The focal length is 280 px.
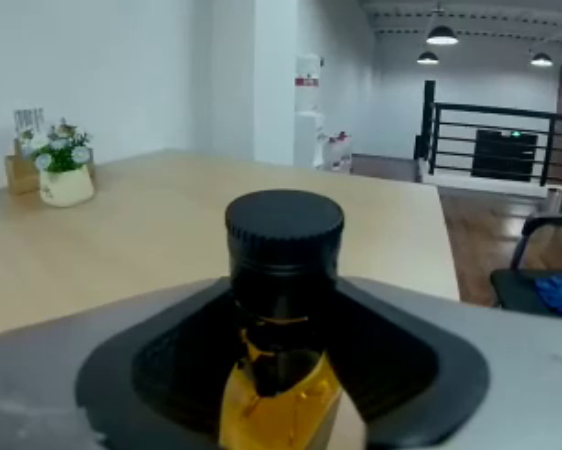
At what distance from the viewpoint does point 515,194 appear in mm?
2705

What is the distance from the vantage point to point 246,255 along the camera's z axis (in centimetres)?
9.2

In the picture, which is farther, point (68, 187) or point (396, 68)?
point (396, 68)

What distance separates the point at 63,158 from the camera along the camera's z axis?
18.08 inches

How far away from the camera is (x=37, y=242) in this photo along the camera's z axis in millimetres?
388

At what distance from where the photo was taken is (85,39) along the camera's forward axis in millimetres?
593

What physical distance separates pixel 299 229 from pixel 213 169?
2.540 feet

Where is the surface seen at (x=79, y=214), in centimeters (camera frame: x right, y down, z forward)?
(-39.9, 0.2, 48.9)

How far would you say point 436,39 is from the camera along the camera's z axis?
120.82 inches

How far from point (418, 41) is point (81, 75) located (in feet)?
17.433

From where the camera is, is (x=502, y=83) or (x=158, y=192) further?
(x=502, y=83)

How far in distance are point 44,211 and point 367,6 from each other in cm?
510.2

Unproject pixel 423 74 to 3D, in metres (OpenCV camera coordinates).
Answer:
(2.655, -2.567, 4.158)

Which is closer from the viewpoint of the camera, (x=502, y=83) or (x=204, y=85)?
(x=204, y=85)

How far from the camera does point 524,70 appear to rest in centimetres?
353.1

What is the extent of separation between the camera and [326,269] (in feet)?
0.319

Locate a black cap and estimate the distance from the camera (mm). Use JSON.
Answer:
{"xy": [286, 225], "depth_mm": 90}

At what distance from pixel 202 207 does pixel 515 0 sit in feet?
17.681

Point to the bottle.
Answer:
[279, 432]
